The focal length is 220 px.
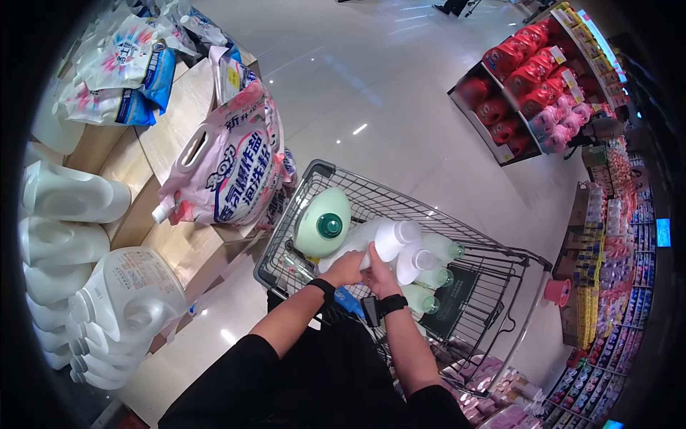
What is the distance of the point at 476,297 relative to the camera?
2.142ft

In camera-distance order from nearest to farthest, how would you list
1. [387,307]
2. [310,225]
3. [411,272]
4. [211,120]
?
[211,120] < [387,307] < [310,225] < [411,272]

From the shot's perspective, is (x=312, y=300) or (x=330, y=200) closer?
(x=312, y=300)

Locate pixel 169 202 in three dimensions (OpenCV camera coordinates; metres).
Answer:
(-0.348, -0.039, 0.306)

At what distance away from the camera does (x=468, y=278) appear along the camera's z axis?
2.326 ft

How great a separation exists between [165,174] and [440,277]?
2.571ft

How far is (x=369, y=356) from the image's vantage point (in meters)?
0.666

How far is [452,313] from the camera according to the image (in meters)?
0.691

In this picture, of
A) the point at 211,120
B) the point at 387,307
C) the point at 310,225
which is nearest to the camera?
the point at 211,120

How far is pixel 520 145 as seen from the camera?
4.684 ft

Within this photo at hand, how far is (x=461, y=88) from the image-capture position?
1.445 metres

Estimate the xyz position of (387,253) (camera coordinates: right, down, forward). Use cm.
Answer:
(8.8, 7.8, 56.6)

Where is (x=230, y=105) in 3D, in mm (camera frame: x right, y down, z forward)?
(-224, -214, 312)

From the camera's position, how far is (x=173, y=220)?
1.118ft

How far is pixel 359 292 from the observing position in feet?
2.901

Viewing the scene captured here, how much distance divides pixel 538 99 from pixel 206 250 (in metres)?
2.127

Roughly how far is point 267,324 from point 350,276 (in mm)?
223

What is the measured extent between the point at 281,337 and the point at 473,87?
1966mm

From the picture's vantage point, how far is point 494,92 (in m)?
1.253

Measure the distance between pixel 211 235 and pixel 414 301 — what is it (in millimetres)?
628

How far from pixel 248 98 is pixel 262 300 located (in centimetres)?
122.6

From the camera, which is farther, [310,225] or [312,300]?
[310,225]

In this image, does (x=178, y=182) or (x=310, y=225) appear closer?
(x=178, y=182)
